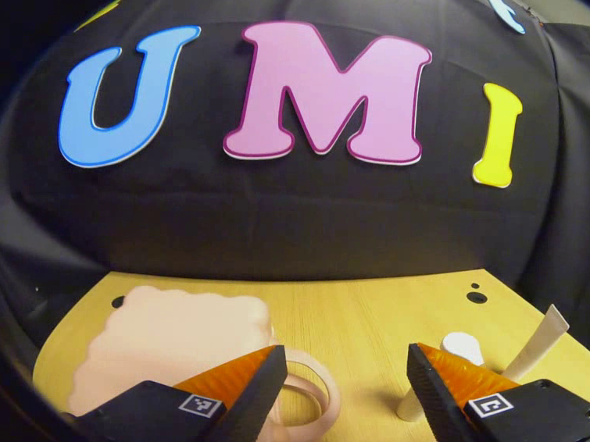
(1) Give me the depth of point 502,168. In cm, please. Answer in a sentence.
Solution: The camera sees point 502,168 at a depth of 42.7 cm.
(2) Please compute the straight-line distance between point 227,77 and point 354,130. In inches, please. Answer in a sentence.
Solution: From point 227,77 to point 354,130 it is 9.3 in.
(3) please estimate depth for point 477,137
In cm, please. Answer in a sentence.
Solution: In this image, the depth of point 477,137 is roughly 39.5 cm.
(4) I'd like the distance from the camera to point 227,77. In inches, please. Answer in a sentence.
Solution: The distance between the lens and point 227,77 is 13.0 in.
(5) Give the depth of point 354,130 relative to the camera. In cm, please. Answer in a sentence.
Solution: The estimated depth of point 354,130 from the camera is 38.5 cm.
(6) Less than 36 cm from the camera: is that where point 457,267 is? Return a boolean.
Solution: False
